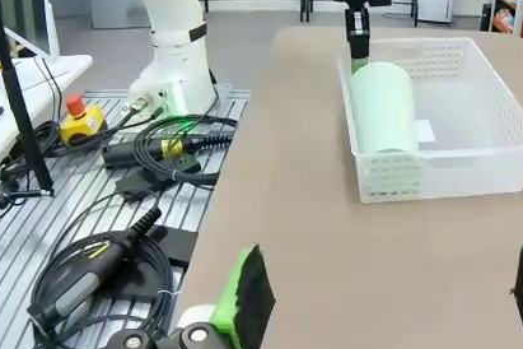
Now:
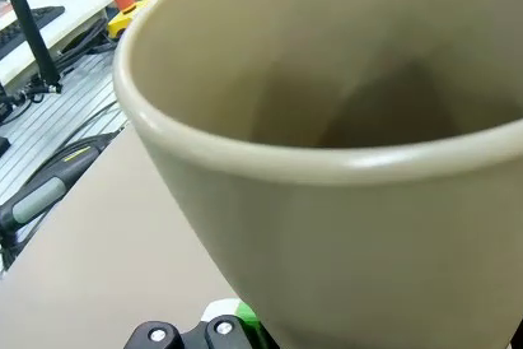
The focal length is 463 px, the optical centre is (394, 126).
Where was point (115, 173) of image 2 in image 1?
[220, 257]
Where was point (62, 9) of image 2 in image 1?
[1, 110]
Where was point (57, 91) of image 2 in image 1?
[49, 194]
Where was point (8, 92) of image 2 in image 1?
out of view
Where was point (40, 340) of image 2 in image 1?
out of view
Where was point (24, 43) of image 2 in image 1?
out of view
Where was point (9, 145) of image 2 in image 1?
out of view
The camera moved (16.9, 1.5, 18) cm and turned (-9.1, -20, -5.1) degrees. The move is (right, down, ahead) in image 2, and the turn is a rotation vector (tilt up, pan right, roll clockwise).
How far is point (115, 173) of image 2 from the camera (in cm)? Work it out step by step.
Same point in image 1: (220, 257)
Lens distortion: too large to triangulate
Depth ≈ 27.5 cm
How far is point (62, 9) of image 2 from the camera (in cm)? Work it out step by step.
Same point in image 1: (1, 110)
Lens distortion: too large to triangulate
Depth ≈ 78.7 cm
